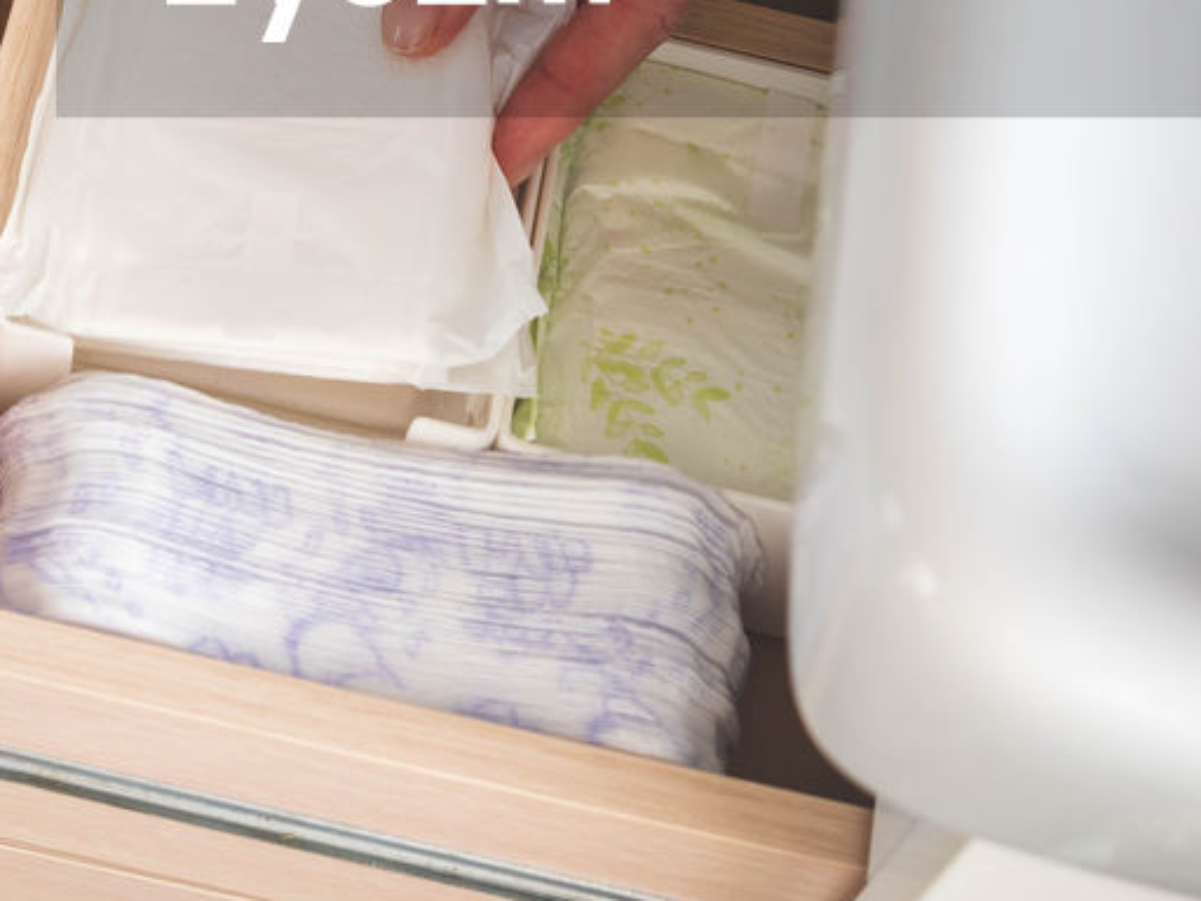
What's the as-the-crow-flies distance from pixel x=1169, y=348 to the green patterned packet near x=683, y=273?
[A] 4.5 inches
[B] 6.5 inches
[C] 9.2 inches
[C]
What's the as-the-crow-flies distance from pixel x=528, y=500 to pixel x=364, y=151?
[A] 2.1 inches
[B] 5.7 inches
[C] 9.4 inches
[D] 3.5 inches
[D]
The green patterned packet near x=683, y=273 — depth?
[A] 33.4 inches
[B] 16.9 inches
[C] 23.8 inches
[A]
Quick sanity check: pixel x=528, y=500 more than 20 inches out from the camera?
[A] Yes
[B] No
[A]
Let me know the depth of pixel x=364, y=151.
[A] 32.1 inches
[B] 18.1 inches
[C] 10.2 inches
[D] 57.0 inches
[A]
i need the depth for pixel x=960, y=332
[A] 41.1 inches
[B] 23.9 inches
[B]
